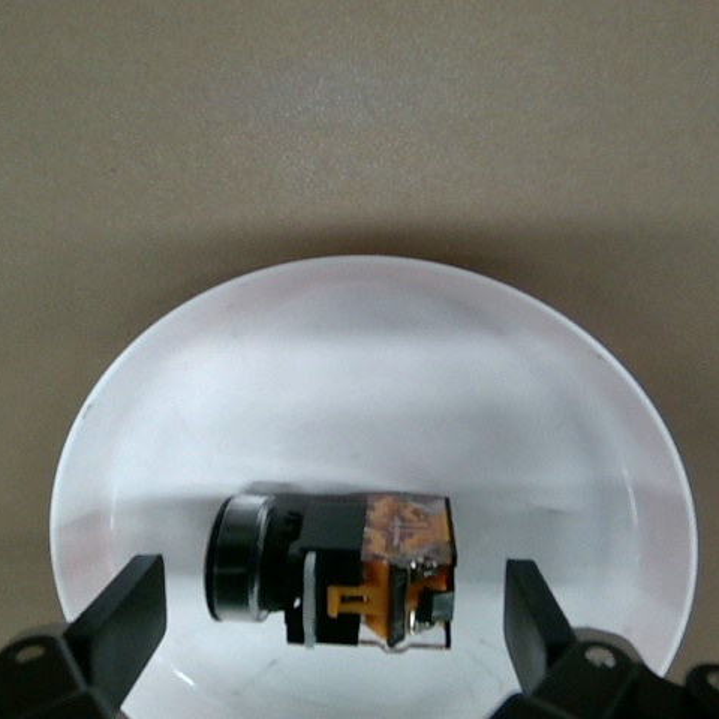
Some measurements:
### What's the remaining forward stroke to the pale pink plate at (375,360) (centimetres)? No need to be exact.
1 centimetre.

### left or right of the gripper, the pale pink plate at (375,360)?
The pale pink plate at (375,360)? right.

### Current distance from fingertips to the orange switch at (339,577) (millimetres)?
16 millimetres, roughly.

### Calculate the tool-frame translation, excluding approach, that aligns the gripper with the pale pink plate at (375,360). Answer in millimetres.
The gripper should go 10 millimetres right and 59 millimetres up.

